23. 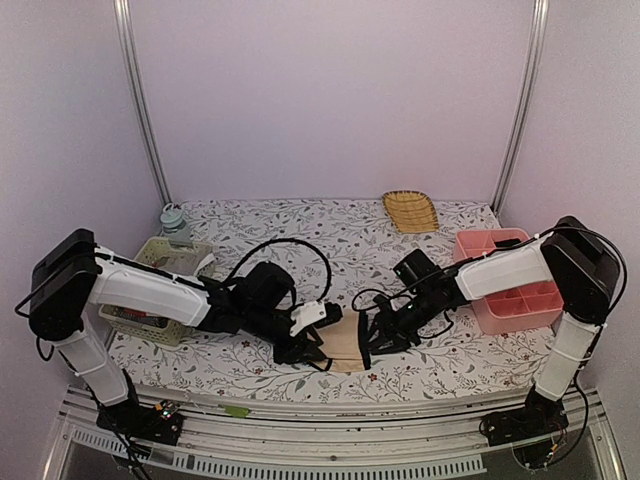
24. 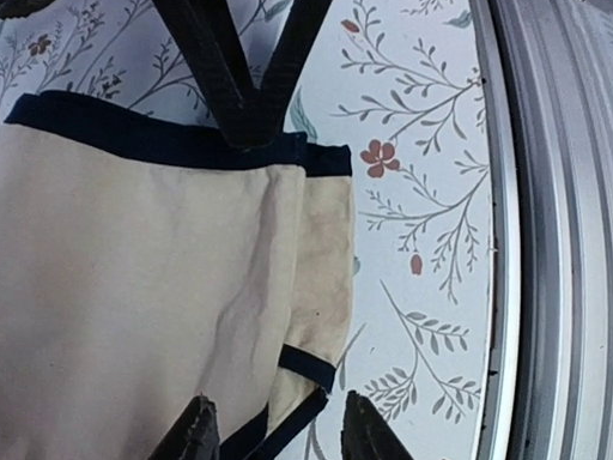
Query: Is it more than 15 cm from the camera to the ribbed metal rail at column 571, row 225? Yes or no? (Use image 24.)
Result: Yes.
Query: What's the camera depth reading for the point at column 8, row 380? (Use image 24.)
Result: 11.6 cm.
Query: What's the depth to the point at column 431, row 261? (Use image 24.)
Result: 16.8 cm.
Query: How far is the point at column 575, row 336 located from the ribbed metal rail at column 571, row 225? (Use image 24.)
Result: 5.8 cm.
